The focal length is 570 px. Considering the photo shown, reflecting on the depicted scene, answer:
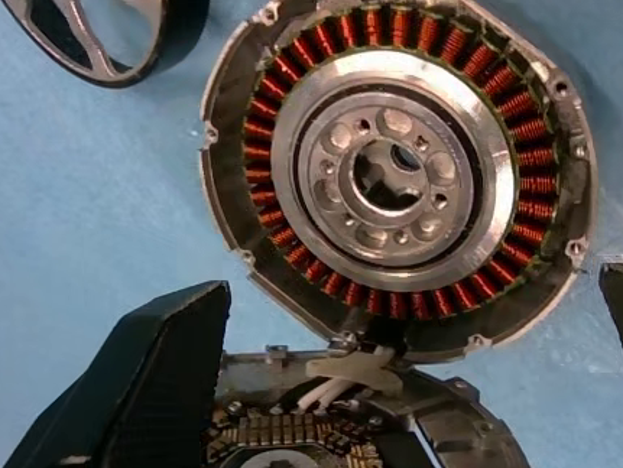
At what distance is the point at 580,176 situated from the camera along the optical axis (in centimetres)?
11.7

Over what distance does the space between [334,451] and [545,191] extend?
7.1cm

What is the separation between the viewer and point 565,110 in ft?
0.370

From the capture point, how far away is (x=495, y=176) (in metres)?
0.122

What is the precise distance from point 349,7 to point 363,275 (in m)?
0.065

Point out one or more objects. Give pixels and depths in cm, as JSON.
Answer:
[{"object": "motor housing", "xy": [391, 161], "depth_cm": 13.3}]

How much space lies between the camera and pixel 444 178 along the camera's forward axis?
0.415 feet

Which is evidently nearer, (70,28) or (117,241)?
(70,28)

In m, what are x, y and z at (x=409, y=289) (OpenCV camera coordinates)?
(0.025, 0.014, 0.144)

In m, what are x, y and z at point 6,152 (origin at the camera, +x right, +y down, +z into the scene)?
(-0.131, -0.035, 0.255)

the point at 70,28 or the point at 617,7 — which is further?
the point at 70,28

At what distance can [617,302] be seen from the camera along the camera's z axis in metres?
0.096

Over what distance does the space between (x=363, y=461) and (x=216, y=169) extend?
79 mm

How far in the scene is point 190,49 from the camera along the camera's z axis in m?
0.163

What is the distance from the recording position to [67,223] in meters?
0.262

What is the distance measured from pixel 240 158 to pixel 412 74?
0.173 ft

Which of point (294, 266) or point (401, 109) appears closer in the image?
point (401, 109)

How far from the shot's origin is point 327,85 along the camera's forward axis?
0.128 meters
